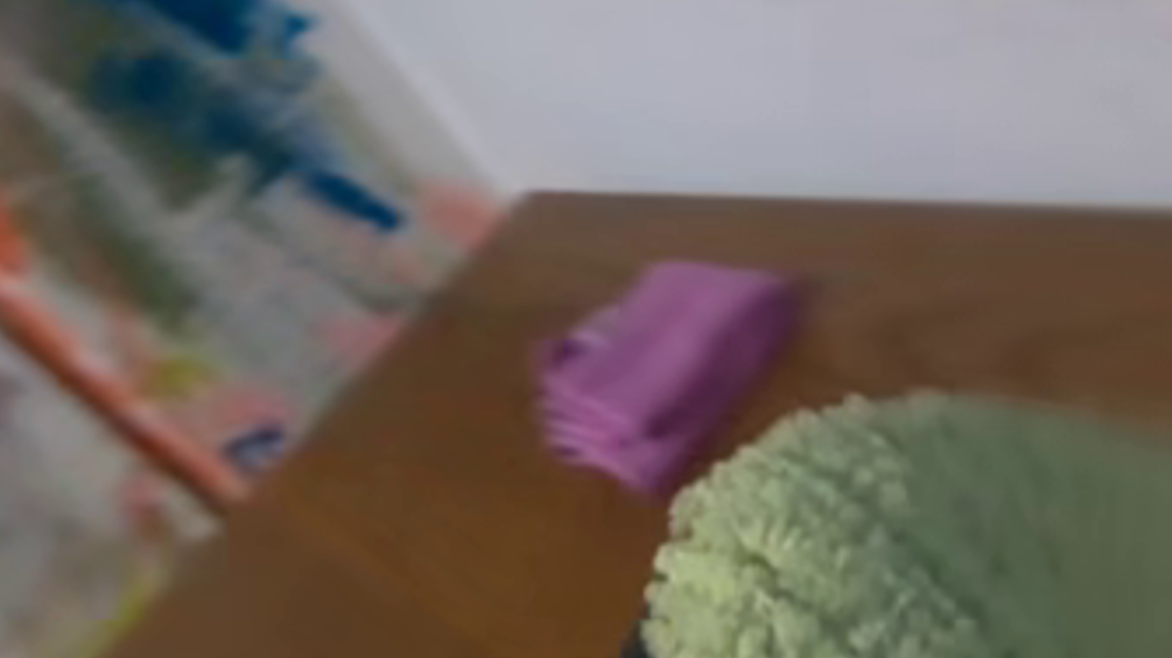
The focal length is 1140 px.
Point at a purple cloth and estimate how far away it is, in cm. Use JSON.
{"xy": [655, 365], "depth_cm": 65.3}
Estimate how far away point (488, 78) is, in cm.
100.6
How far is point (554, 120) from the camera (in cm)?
97.2
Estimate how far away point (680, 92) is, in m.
0.816
